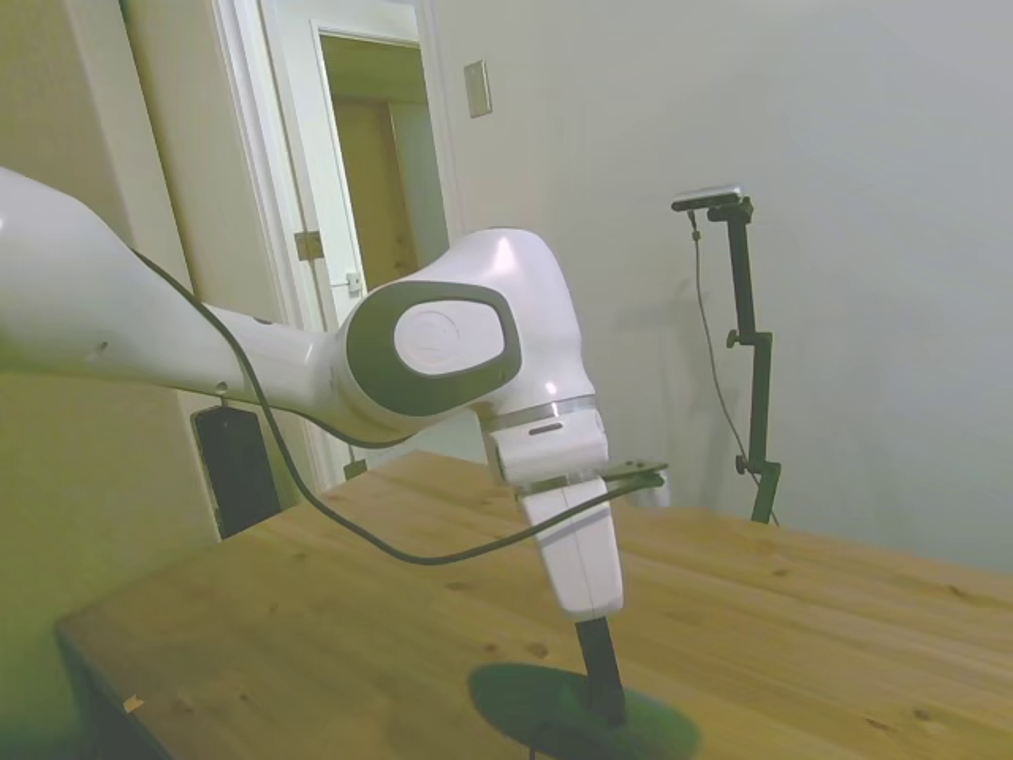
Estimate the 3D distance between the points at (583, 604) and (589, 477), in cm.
7.0
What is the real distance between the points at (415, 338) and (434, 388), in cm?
3.2
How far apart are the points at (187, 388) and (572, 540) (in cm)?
28.1
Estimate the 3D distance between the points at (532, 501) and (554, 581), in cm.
4.6
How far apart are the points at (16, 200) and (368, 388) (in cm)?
19.3
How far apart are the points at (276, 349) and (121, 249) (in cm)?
12.4
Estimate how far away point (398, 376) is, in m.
0.366
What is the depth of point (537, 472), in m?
0.366
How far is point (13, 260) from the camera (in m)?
0.296
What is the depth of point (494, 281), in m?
0.419
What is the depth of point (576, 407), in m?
0.419
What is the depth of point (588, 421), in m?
0.398
